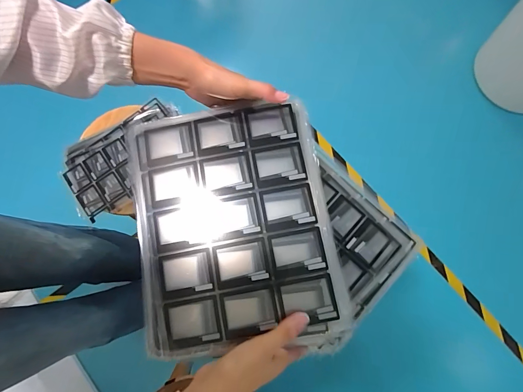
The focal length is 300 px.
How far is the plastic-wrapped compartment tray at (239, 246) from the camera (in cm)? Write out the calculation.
Opposite edges: (199, 112), (221, 355)
True size ≈ 28.9 cm
Size in the image = √((221 - 199)² + (355 - 112)²) = 244 px
Depth = focal length × true size / size in the image = 300 × 28.9 / 244 = 35.5 cm
